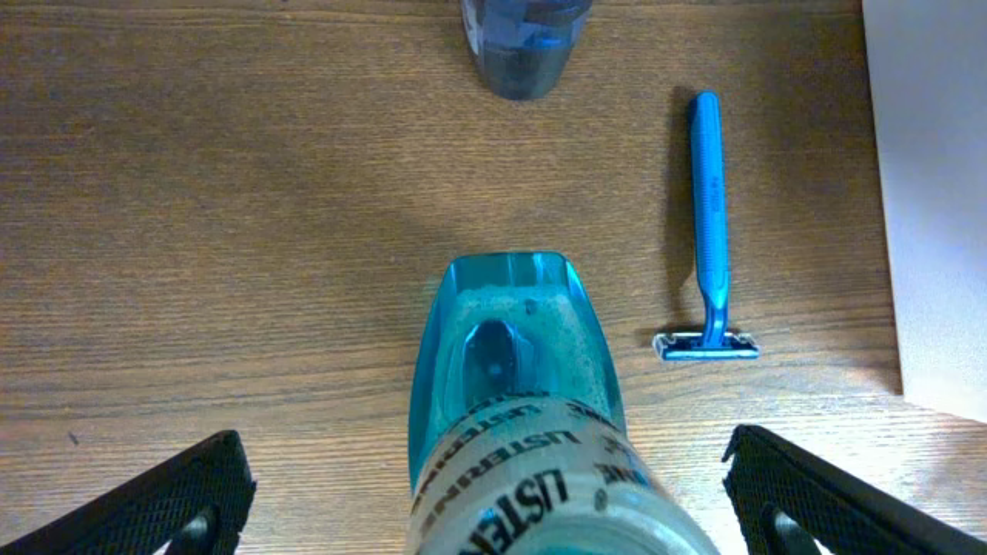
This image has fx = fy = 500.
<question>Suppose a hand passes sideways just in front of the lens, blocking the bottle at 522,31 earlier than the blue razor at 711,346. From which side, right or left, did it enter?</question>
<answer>left</answer>
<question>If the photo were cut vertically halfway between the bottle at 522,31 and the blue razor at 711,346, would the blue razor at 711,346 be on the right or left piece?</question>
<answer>right</answer>
